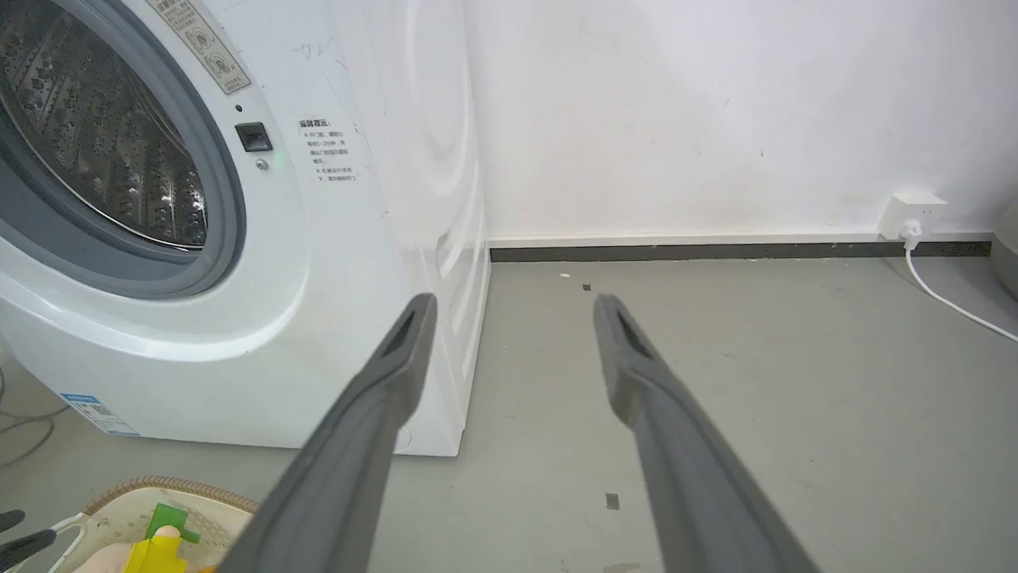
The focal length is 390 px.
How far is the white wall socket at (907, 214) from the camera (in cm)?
82.8
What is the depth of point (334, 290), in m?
0.372
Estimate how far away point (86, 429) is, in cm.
66.9
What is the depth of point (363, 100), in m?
0.277
